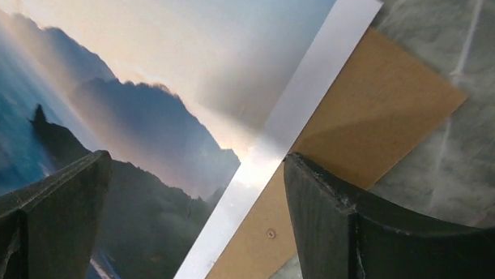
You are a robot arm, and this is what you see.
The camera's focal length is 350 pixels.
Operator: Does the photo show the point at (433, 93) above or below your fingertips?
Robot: In the photo, the point at (433, 93) is above the fingertips.
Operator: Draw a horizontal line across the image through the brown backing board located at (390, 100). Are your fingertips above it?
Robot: No.
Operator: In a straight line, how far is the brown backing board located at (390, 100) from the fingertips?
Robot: I estimate 7.8 centimeters.
